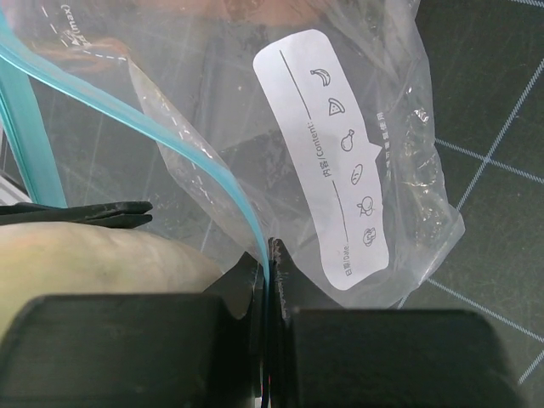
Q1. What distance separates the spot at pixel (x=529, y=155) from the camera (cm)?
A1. Approximately 24.2 centimetres.

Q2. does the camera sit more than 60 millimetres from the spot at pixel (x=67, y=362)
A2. No.

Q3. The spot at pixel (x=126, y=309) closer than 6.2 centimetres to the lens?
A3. Yes.

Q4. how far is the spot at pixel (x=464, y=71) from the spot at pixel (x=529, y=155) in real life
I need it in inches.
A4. Approximately 3.1 inches.

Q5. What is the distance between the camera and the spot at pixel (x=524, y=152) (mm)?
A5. Approximately 243 millimetres.

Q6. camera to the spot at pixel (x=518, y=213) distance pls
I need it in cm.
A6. Approximately 25.0 centimetres.

